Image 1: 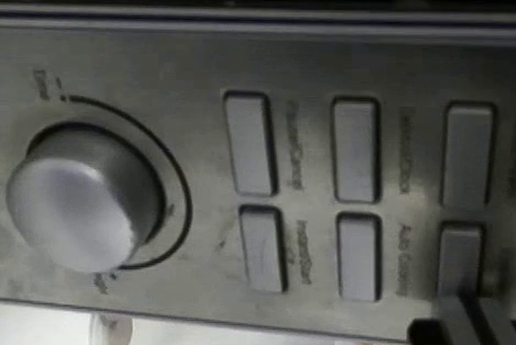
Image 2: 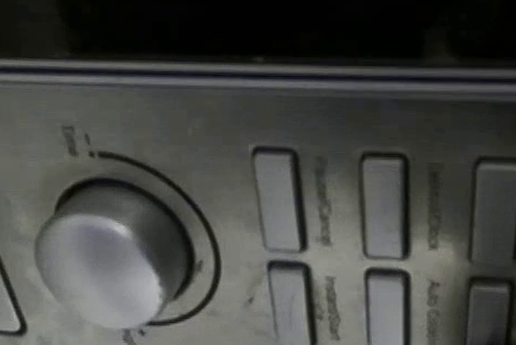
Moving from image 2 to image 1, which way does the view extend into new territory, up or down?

down

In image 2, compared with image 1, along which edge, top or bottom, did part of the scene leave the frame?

bottom

